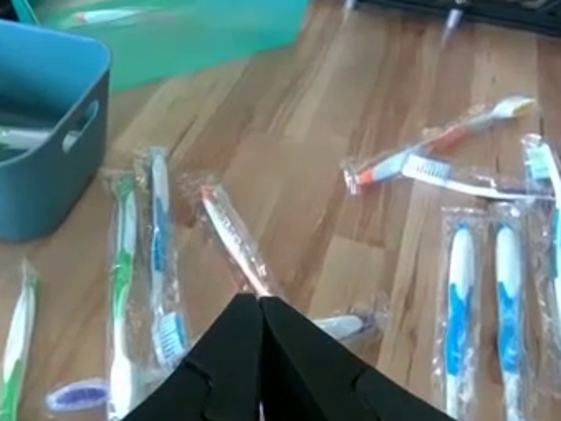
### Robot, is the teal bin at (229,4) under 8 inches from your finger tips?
No

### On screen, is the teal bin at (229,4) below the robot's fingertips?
No

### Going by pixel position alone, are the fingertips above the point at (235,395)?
Yes

